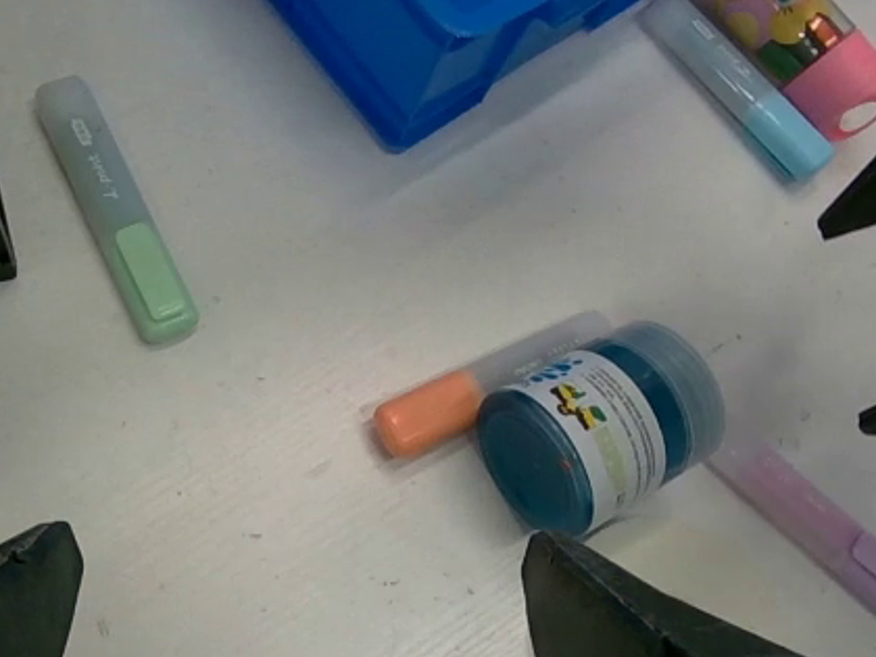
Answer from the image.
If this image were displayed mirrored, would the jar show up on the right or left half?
left
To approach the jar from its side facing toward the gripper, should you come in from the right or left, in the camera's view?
left
